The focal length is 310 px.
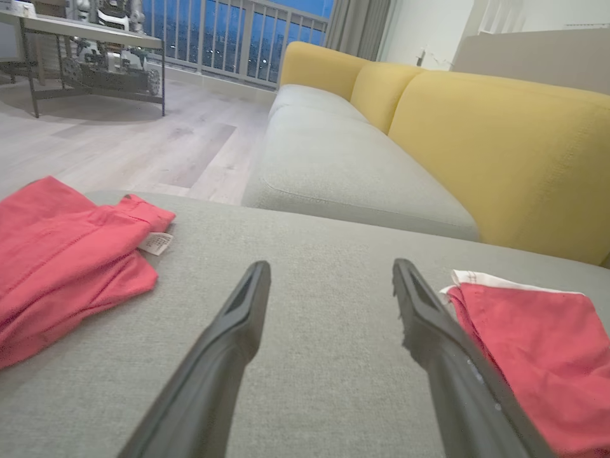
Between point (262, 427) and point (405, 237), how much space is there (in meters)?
0.352

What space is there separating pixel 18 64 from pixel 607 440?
3291 mm

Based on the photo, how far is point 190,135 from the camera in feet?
6.364

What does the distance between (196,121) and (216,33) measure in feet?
6.076

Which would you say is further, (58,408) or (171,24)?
(171,24)

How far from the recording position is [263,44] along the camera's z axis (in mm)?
3560

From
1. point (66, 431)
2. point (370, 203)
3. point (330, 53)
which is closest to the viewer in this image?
point (66, 431)

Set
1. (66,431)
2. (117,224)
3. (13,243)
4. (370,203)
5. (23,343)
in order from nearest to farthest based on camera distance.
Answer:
(66,431), (23,343), (13,243), (117,224), (370,203)

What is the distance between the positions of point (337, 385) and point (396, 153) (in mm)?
978

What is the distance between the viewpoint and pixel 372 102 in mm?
1972

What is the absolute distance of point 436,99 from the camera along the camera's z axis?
116.1cm

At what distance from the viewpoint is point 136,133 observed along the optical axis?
179.0cm

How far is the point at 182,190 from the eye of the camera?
51.11 inches

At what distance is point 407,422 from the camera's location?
8.17 inches

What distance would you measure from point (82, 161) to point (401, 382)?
154.8 centimetres

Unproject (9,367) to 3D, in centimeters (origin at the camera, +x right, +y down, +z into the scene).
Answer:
(-18.9, 8.9, 19.9)

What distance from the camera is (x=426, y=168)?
3.719 ft

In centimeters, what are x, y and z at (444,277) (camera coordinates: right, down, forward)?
(17.4, 6.0, 37.1)

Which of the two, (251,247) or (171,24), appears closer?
(251,247)

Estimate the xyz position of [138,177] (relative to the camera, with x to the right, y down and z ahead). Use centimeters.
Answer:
(-67.6, -20.8, 132.7)

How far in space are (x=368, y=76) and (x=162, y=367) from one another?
2453 mm

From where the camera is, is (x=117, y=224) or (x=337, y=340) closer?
(x=337, y=340)

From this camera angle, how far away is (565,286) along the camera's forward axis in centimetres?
42.2
